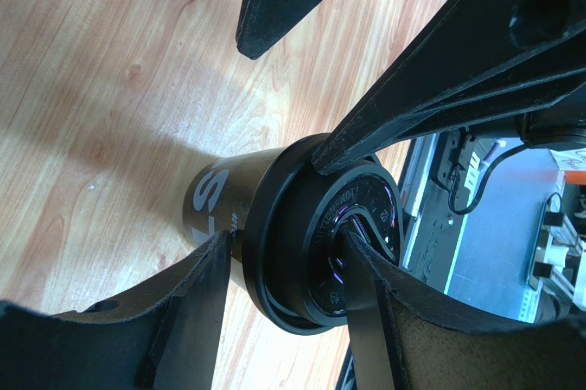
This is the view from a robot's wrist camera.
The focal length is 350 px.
Lining my fingers up with the cup at (208, 191) takes a sideways move of 4 centimeters left.
The approach depth from the fingertips to the cup at (208, 191) is about 3 centimeters.
